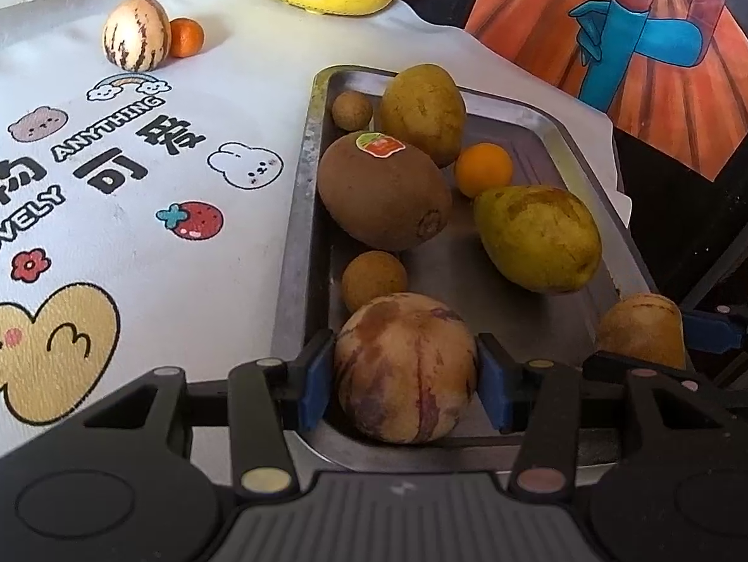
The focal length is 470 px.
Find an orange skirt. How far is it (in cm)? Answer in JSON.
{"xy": [653, 0], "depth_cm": 66.3}
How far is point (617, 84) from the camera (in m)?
0.77
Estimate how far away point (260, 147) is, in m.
0.26
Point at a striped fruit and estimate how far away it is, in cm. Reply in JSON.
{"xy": [135, 33], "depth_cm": 25.0}
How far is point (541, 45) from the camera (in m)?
0.77
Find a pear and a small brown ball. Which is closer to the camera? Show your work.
Pear: at (536, 238), depth ≈ 20.5 cm
Small brown ball: at (374, 279), depth ≈ 17.9 cm
Compare the depths: 17.9 < 20.5
Answer: small brown ball
